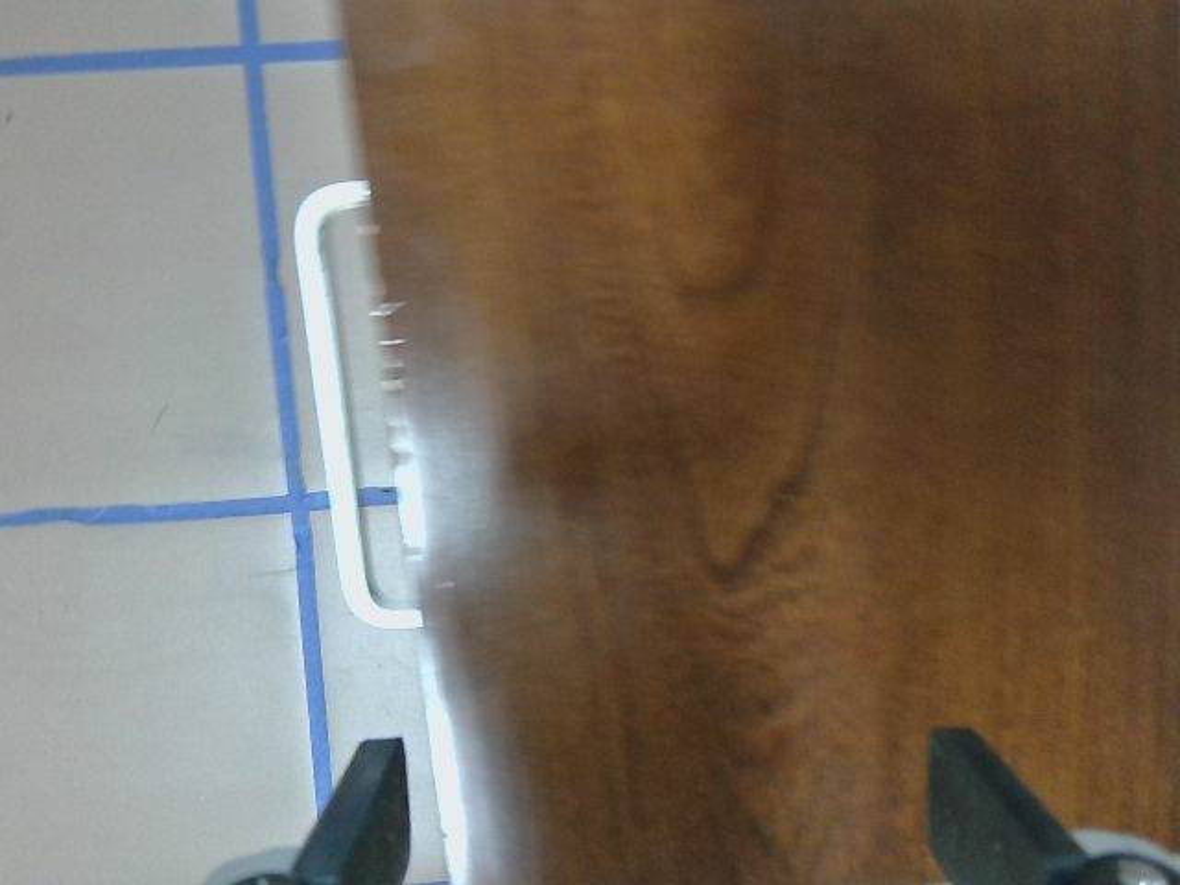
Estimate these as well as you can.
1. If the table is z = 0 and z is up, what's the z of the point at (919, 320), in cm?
0 cm
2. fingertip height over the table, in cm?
11 cm
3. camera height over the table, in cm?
26 cm
